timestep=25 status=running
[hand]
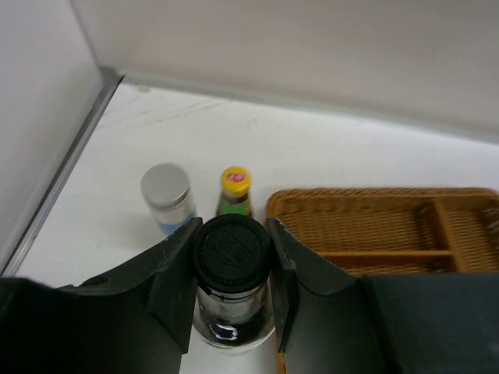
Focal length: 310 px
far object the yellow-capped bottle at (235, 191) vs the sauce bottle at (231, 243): the yellow-capped bottle
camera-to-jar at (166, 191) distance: 36 cm
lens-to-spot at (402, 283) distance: 3 cm
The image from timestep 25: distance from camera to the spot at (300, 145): 59 cm
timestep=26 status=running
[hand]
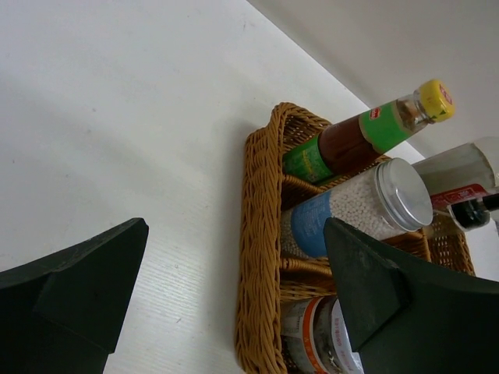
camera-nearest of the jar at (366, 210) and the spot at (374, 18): the jar at (366, 210)
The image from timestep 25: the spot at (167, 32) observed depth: 56 cm
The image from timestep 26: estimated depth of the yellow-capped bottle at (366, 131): 26 cm
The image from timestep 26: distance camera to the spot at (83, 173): 26 cm
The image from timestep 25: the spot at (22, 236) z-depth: 50 cm
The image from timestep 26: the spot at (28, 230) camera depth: 22 cm
